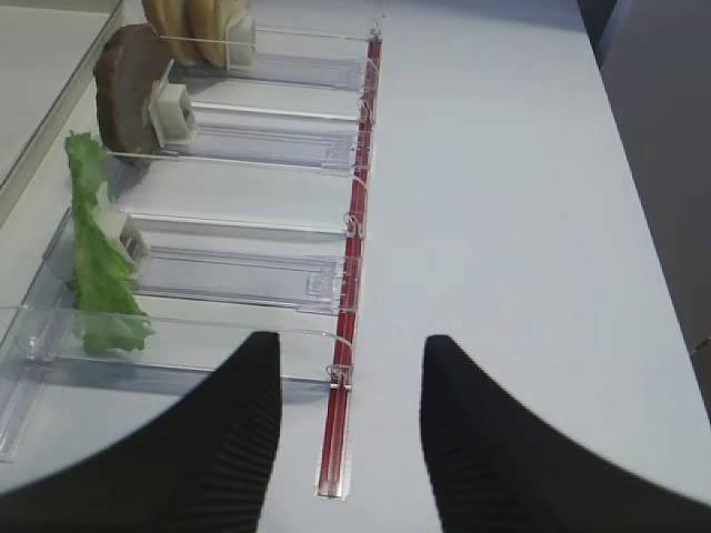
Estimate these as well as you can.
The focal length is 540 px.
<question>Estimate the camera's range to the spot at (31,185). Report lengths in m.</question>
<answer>0.374 metres</answer>
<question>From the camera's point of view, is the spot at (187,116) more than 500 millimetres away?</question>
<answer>Nope</answer>
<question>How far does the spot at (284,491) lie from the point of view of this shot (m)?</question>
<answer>0.265 metres</answer>
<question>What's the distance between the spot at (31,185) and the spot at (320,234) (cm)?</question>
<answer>20.1 centimetres</answer>
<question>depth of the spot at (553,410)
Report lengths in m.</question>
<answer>0.297 metres</answer>
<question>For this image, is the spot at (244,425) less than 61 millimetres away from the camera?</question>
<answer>Nope</answer>
